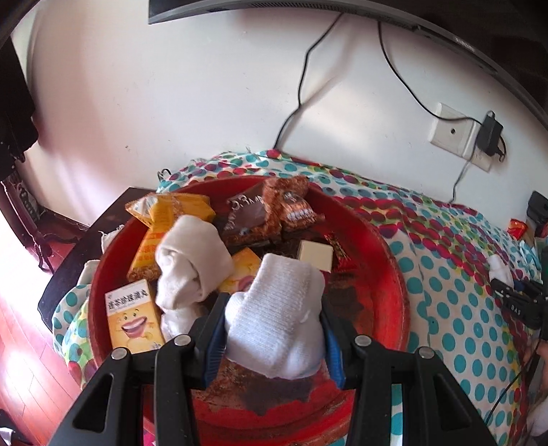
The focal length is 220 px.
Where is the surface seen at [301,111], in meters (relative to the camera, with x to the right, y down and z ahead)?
(0.051, -0.208, 0.374)

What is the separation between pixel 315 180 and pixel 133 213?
290mm

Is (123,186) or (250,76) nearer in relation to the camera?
(250,76)

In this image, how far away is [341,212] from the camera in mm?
278

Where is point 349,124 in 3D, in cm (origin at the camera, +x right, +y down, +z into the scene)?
(13.9, -18.4, 36.3)

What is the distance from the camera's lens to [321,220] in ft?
0.693

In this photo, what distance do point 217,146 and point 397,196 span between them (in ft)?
1.278

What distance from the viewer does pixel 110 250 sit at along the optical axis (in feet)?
0.644

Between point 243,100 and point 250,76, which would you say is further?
point 243,100

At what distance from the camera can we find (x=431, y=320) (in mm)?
195

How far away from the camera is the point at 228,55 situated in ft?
1.061

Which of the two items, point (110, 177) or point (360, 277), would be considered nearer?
point (360, 277)

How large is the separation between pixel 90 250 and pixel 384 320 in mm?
619

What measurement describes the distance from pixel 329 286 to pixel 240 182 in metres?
0.186

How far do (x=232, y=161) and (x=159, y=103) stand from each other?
25.0 cm

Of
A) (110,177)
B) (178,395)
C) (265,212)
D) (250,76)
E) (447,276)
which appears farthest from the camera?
(110,177)

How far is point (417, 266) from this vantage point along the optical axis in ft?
0.777

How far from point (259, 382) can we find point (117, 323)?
13.7 centimetres

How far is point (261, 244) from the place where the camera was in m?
0.242

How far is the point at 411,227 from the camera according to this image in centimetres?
31.5

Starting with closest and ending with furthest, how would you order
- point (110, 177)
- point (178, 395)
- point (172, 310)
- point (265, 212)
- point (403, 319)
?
point (178, 395) < point (172, 310) < point (403, 319) < point (265, 212) < point (110, 177)

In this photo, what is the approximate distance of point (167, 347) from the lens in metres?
0.065

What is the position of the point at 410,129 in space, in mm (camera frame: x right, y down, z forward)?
(252, -178, 328)
